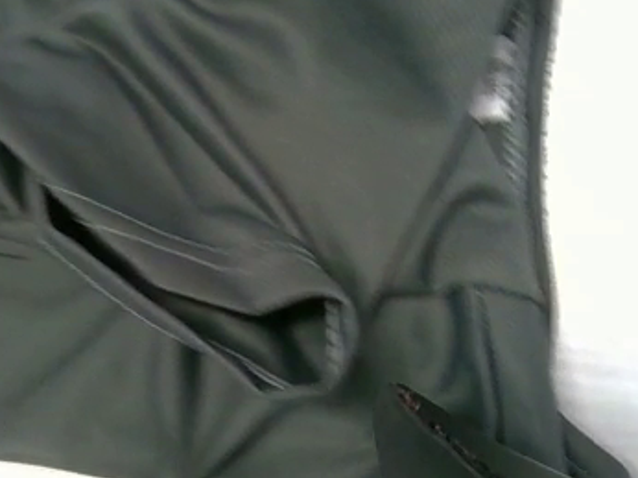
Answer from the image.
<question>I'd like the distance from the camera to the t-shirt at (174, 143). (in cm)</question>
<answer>20.4 centimeters</answer>
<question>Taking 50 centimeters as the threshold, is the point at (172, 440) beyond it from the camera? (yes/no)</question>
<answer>no</answer>
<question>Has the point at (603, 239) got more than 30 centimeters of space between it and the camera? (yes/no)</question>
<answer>no</answer>
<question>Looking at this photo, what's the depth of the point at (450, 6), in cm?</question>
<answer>20.0 centimeters</answer>
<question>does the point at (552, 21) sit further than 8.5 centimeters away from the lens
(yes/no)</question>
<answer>yes</answer>
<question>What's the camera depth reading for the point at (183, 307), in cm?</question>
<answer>19.9 centimeters</answer>
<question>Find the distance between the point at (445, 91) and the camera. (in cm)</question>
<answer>19.8 centimeters</answer>
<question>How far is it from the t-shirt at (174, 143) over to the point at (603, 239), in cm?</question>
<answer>11.5 centimeters</answer>
